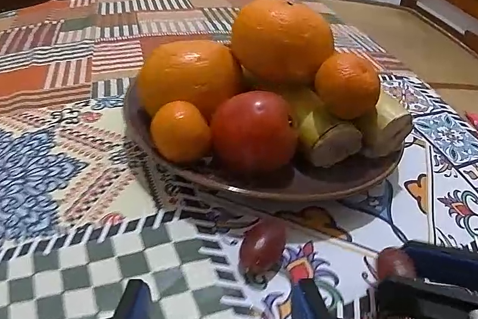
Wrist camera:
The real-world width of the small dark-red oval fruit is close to 20 millimetres.
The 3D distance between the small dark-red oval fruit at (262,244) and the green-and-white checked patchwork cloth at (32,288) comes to 115 millimetres.
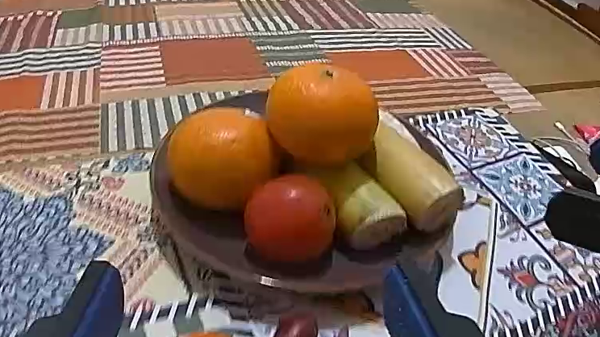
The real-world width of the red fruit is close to 48 millimetres.
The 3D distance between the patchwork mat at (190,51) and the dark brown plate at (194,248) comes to 700 millimetres.
